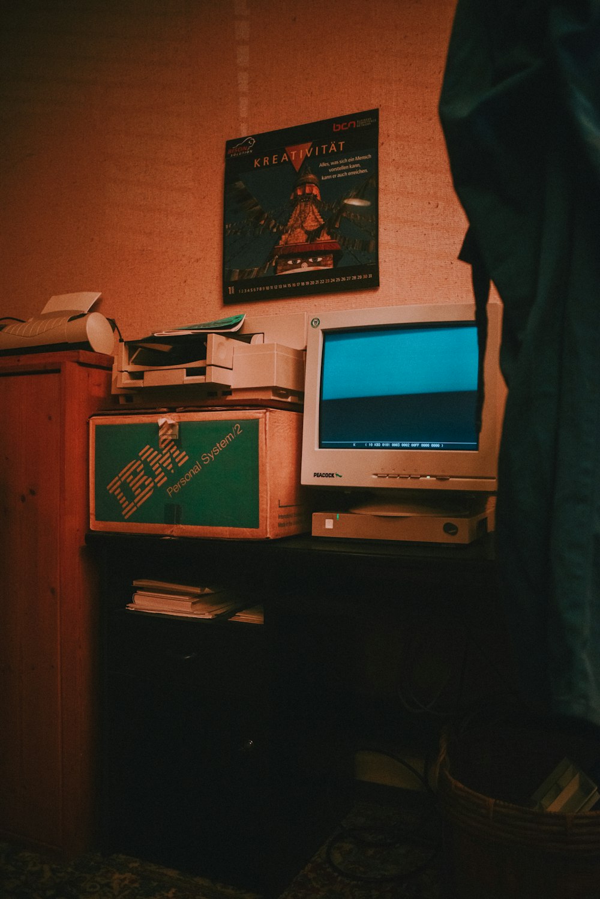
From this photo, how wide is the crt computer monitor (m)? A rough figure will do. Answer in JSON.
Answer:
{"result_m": 0.4}
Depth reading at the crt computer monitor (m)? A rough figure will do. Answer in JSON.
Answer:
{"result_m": 1.6}
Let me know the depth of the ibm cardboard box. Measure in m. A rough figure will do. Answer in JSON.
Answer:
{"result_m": 1.7}
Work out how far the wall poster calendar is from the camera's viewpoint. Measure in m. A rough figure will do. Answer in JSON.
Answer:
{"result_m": 2.1}
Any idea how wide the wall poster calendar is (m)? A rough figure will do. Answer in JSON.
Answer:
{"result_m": 0.4}
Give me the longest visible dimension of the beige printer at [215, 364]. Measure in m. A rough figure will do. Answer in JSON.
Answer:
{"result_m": 0.4}
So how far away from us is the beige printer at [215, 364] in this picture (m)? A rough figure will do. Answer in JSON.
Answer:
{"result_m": 1.7}
